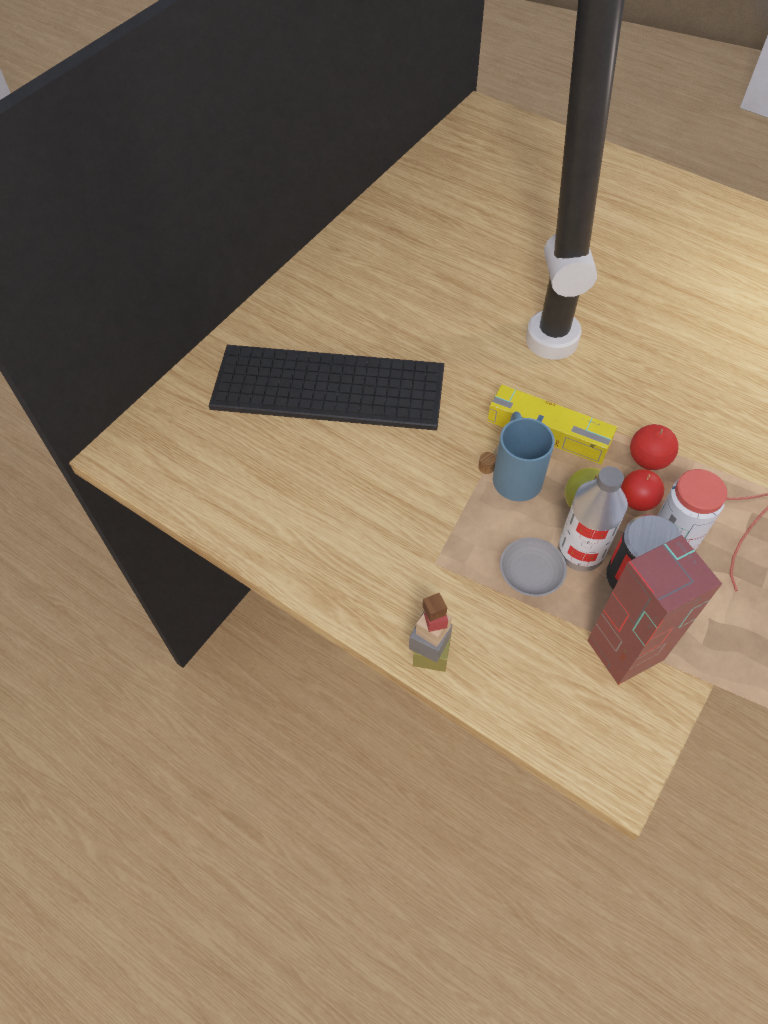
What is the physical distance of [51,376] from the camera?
1.114m

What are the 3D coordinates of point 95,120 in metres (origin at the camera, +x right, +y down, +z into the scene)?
(-0.343, -0.466, 0.971)

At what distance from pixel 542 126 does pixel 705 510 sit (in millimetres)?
1008

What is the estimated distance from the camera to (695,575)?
2.875ft

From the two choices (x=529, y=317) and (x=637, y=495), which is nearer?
(x=637, y=495)

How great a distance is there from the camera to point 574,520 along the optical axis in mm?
1050

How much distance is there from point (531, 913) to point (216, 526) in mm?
1068

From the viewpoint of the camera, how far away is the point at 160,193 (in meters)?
1.118

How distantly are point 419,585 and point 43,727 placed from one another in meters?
1.172

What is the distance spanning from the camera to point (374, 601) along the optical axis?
43.53 inches

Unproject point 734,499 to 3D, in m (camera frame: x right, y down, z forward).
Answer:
(0.508, -0.018, 1.183)

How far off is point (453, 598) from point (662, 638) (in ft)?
0.923

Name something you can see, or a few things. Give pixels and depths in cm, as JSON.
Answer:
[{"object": "keyboard", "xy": [329, 387], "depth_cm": 128.3}, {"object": "jar", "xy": [695, 504], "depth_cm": 104.1}]

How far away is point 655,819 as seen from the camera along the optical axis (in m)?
1.742

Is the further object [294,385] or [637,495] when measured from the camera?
[294,385]

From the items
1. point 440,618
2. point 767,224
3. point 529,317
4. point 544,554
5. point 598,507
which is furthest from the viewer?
point 767,224

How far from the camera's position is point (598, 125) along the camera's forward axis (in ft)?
3.281

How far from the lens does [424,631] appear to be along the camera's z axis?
97.0 cm
